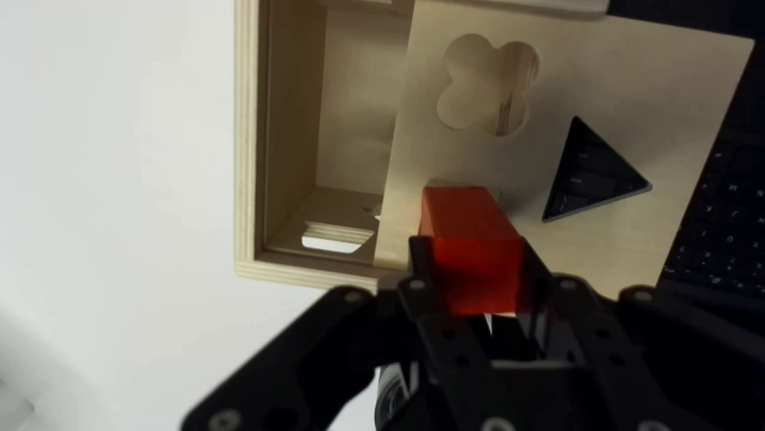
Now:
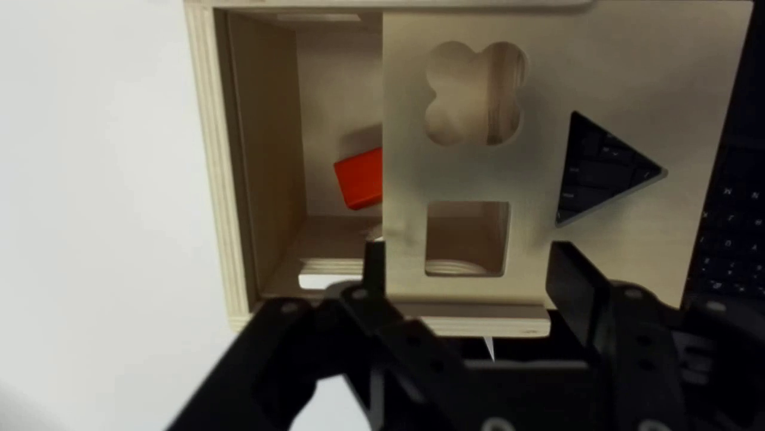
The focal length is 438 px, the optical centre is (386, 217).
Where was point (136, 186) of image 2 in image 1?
[165, 148]
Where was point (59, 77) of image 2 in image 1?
[101, 41]
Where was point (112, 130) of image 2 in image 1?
[146, 93]
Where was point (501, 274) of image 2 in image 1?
moved
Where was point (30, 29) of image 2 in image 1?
out of view
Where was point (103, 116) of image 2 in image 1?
[139, 80]
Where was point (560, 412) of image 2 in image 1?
on the gripper
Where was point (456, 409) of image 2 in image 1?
on the gripper
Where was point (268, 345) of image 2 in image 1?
on the gripper
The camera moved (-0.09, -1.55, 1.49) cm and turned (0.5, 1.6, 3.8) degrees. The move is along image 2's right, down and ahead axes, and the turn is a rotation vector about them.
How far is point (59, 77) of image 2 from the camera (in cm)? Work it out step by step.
Match in image 1: (101, 41)
Lens distortion: small
Without the rotation = (101, 41) rotated by (-0.5, -1.6, -3.8) degrees = (73, 62)
Disparity in y = 62 - 77 = -15 px
Pixels from centre = 62 - 217 = -155 px
Depth = (focal length · move down - pixels from centre · move ahead) / disparity = (438 · (-1.55) - (-155) · 1.49) / (-15) = (-678.9 - (-230.95)) / (-15) = -447.95 / (-15) = 29.9 cm
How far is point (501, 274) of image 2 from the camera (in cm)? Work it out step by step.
Match in image 1: it moved, so can't triangulate
Depth by eye ≈ 19.4 cm
